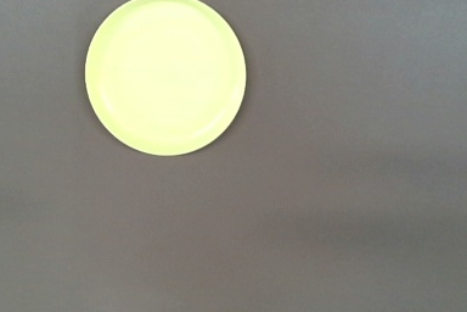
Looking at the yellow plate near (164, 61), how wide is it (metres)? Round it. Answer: Approx. 0.18 metres
